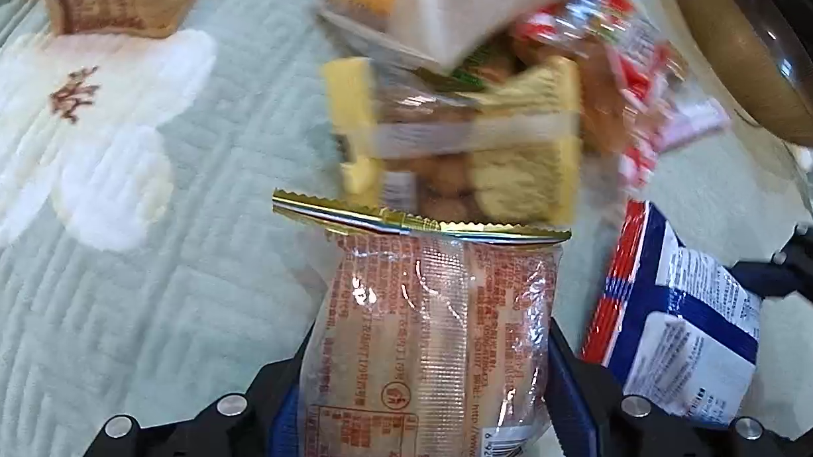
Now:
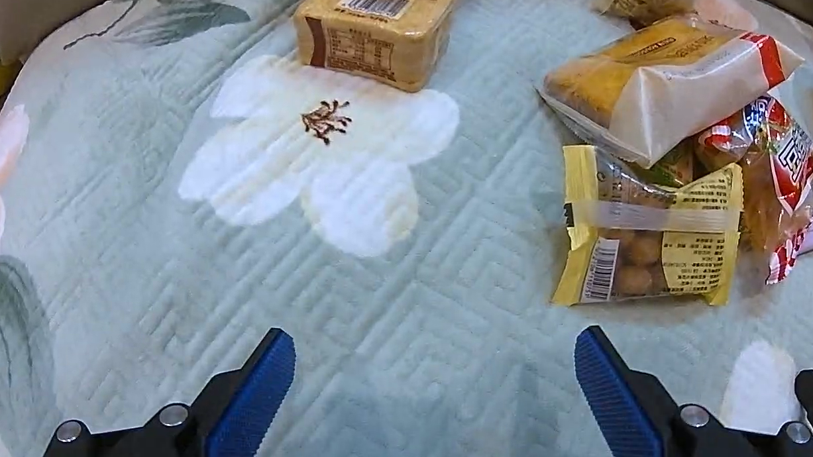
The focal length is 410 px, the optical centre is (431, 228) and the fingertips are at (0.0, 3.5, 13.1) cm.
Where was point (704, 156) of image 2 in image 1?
[523, 53]
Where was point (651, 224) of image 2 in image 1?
[450, 144]
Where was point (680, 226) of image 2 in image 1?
[492, 140]
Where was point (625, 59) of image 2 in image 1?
out of view
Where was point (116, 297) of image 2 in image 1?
out of view
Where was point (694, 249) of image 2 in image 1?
[517, 165]
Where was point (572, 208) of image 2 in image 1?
[347, 139]
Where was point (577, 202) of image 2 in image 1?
[352, 131]
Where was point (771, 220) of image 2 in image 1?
[618, 119]
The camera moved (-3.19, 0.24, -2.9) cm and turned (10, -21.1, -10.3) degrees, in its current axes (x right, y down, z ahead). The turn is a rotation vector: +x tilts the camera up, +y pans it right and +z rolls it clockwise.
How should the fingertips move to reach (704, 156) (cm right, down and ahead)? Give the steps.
In image 1: (523, 53)
Lens distortion: too large to triangulate
Depth by eye ~ 16.3 cm
Right of the camera ~ 13.1 cm
Down from the camera ~ -3.5 cm
From the fingertips = (right, down, depth) - fingertips = (13.1, -3.5, 16.3) - (0.0, 3.5, 13.1) = (13.1, -7.0, 3.2) cm
Between the fingers? no
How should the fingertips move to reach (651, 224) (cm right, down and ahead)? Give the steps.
In image 1: (450, 144)
Lens distortion: too large to triangulate
Depth by eye ~ 14.2 cm
Right of the camera ~ 8.5 cm
Down from the camera ~ -0.2 cm
From the fingertips = (right, down, depth) - fingertips = (8.5, -0.2, 14.2) - (0.0, 3.5, 13.1) = (8.5, -3.7, 1.1) cm
Between the fingers? no
